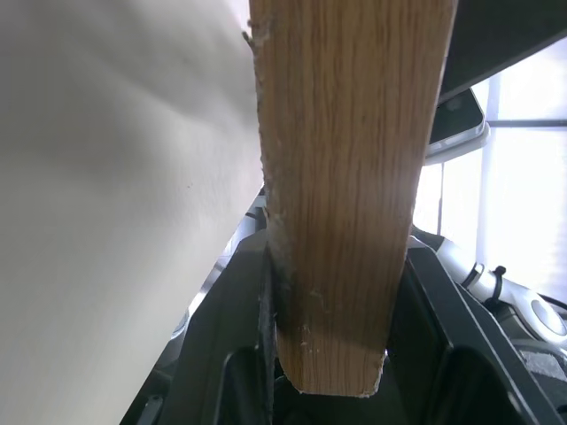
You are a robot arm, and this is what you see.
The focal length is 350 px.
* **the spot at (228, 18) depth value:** 8.3 inches.
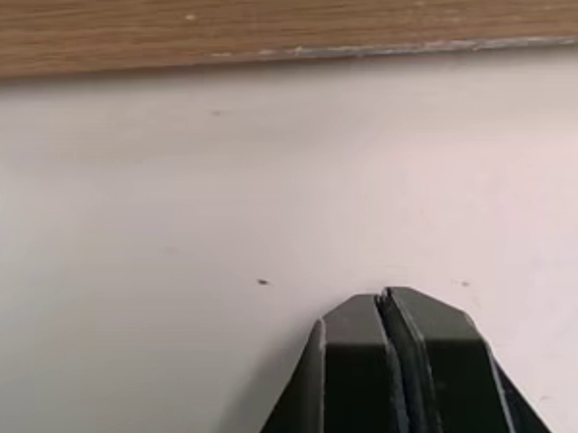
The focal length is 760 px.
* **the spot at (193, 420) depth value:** 3.6 inches.
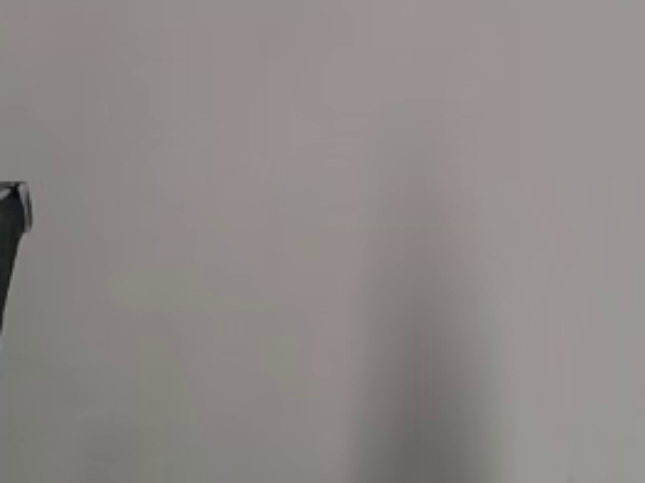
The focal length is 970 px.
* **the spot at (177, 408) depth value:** 4.9 inches.
